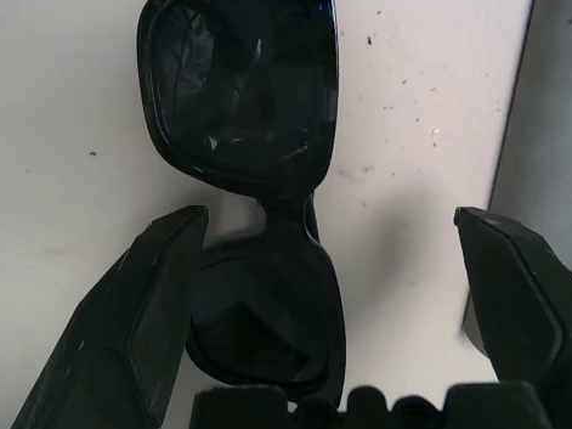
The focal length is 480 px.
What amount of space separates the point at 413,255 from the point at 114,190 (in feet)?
0.344

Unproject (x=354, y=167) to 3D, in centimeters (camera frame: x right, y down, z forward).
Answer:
(2.2, -1.5, 15.3)

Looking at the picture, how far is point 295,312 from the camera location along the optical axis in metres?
0.150

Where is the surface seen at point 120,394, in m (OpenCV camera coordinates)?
(-0.028, 0.030, 0.081)

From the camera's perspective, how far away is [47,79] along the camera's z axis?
0.394 ft

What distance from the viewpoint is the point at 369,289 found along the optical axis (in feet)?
0.574

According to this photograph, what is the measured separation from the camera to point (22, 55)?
11.6 cm

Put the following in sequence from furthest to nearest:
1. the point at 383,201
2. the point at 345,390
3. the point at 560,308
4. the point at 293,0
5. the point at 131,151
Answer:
the point at 345,390 > the point at 383,201 > the point at 131,151 > the point at 293,0 > the point at 560,308

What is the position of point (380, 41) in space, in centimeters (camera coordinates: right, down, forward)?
(2.8, -5.1, 13.9)

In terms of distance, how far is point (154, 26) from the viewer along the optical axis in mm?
118

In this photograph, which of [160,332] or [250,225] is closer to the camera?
[160,332]

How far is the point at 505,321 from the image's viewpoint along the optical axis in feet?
0.325

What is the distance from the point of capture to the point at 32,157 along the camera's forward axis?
12.7 centimetres

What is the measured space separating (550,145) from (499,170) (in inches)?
0.82

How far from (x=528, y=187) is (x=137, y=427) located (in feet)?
0.448

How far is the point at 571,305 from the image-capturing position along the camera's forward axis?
0.276 ft

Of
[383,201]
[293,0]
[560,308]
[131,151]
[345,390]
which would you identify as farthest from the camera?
[345,390]

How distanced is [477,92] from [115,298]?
12.7cm

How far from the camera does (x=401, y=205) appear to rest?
0.537 ft

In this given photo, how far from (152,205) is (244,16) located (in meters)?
0.061

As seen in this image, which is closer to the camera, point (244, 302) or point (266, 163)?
point (266, 163)

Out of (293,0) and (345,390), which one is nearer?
(293,0)
